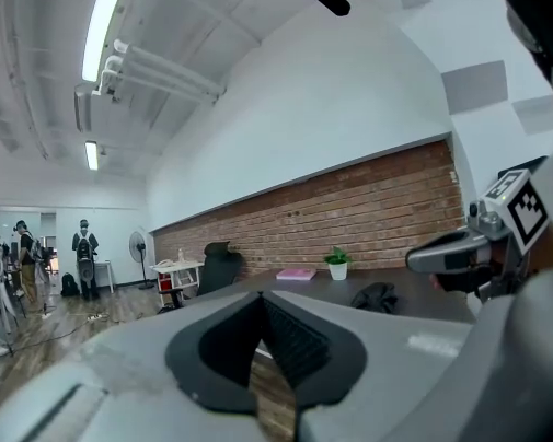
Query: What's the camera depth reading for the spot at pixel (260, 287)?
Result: 0.99 metres.
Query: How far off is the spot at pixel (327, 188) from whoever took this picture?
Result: 1.12 metres.
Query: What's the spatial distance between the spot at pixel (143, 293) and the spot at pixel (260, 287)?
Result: 3.31 metres.
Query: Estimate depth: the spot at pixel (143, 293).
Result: 2.67 metres.
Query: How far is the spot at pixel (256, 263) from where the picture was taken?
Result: 1.52 metres.
